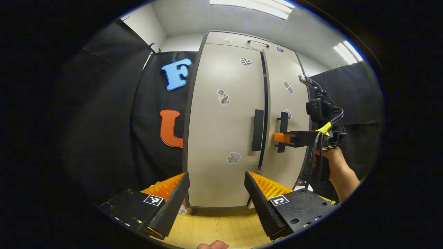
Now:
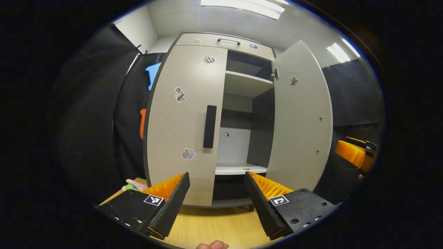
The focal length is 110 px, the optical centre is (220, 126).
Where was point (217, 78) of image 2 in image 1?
[258, 81]
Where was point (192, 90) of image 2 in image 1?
[235, 93]
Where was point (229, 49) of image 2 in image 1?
[261, 52]
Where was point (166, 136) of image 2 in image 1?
[210, 141]
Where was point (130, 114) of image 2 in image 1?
[149, 116]
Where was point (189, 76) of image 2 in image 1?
[229, 78]
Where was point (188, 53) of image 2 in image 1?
[222, 53]
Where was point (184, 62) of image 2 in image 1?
[221, 63]
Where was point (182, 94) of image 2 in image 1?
[226, 96]
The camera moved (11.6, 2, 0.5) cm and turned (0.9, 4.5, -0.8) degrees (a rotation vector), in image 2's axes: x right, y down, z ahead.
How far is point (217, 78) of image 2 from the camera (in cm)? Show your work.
Match in image 1: (258, 81)
Lens distortion: too large to triangulate
Depth ≈ 35.6 cm
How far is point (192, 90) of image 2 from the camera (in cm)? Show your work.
Match in image 1: (235, 93)
Lens distortion: too large to triangulate
Depth ≈ 33.8 cm
